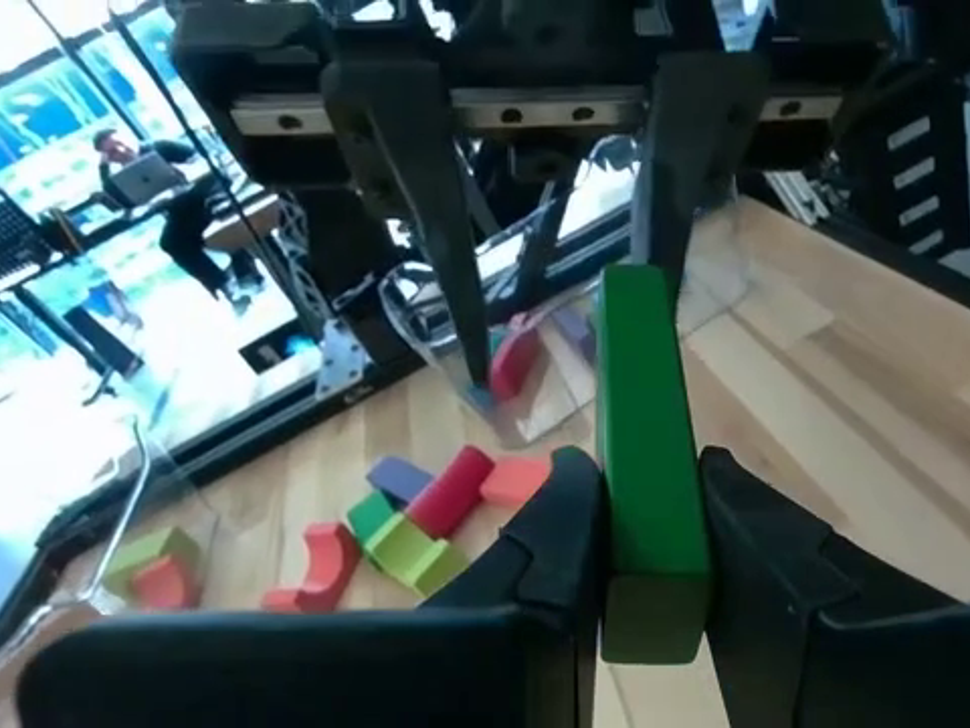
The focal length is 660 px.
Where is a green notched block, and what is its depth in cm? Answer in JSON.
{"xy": [657, 599], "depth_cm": 8.6}
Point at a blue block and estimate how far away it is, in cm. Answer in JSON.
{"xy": [397, 476], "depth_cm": 46.0}
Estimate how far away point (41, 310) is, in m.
3.311
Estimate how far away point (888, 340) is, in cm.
39.0
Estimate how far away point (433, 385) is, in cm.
57.9
